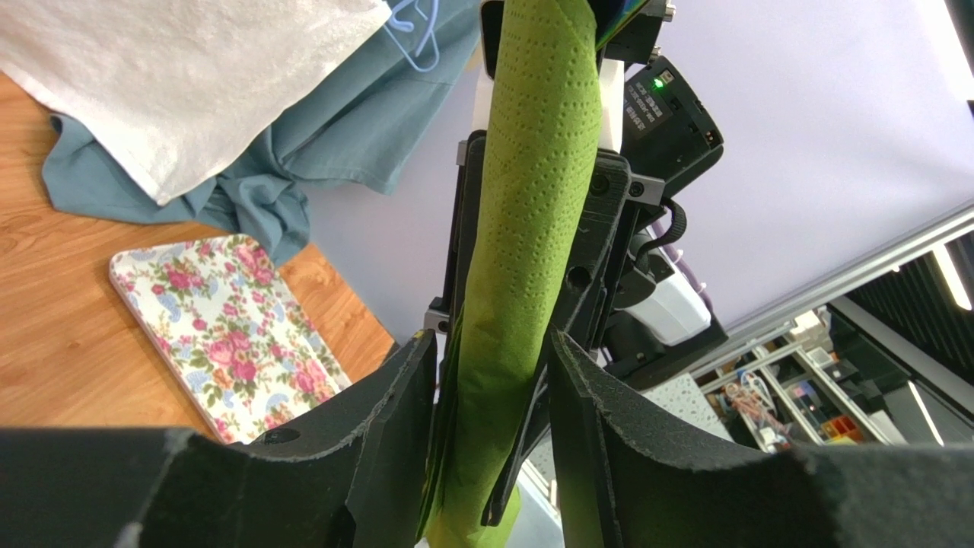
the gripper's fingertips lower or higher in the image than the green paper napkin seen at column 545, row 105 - lower
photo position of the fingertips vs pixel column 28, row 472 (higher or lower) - higher
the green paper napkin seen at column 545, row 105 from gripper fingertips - 7 centimetres
